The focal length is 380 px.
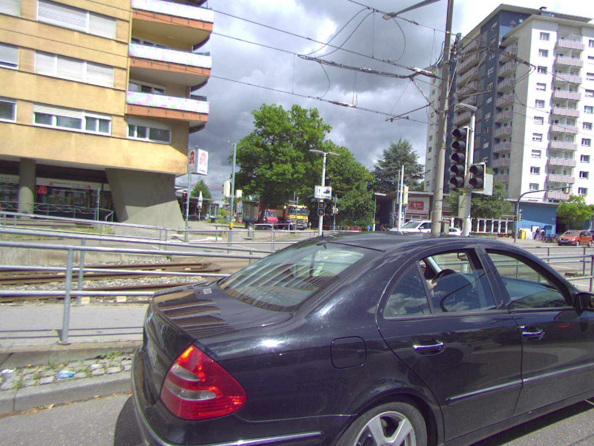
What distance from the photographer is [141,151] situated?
2415 centimetres

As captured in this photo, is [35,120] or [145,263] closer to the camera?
[145,263]

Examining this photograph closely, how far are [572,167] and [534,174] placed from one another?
7513 mm

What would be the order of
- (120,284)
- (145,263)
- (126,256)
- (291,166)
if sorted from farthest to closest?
(291,166) > (126,256) > (145,263) > (120,284)

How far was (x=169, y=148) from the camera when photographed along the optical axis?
2479cm

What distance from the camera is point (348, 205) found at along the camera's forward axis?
60914 millimetres

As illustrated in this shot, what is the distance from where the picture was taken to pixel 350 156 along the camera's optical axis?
65941 mm

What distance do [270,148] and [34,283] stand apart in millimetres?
24170

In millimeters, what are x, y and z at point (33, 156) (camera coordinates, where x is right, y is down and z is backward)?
(-15252, -3704, -23004)

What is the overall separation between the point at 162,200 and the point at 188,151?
12.0 feet

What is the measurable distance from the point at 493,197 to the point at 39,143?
48.3 metres

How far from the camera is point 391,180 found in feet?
254

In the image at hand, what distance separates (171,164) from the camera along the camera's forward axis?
24877 millimetres

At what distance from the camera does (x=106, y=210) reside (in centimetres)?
2720

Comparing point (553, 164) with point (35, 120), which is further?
point (553, 164)

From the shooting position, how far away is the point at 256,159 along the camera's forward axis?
32.6 m

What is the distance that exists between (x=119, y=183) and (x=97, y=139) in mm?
2952

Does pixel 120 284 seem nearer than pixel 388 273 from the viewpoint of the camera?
No

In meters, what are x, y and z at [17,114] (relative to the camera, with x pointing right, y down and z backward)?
(-15.29, -5.72, -21.73)

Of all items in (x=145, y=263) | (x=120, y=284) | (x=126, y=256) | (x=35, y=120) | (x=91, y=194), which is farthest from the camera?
(x=91, y=194)

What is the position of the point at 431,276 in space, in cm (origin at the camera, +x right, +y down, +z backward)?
(146, 56, -399)

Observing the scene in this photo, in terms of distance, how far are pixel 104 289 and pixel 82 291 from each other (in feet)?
1.26

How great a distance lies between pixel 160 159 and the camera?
24.6m
